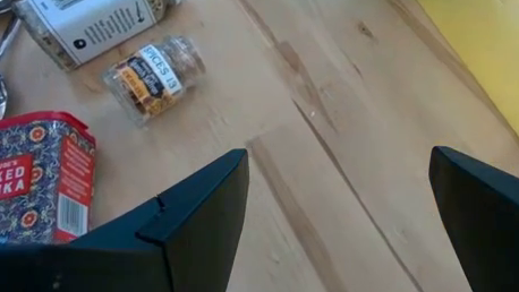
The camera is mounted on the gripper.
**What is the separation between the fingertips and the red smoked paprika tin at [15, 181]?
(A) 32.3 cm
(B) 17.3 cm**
B

